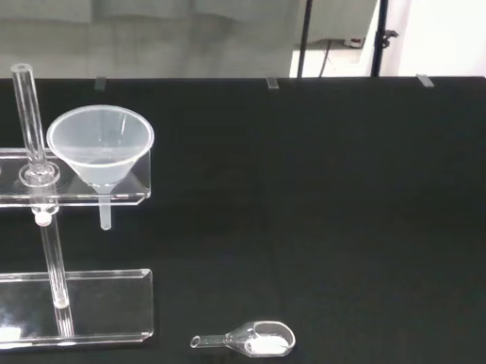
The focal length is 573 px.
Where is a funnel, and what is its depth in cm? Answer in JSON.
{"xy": [100, 147], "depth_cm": 53.3}
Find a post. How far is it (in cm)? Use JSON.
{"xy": [35, 125], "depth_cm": 48.4}
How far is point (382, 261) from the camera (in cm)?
70.2
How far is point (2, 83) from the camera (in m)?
1.021
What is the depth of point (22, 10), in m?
1.161
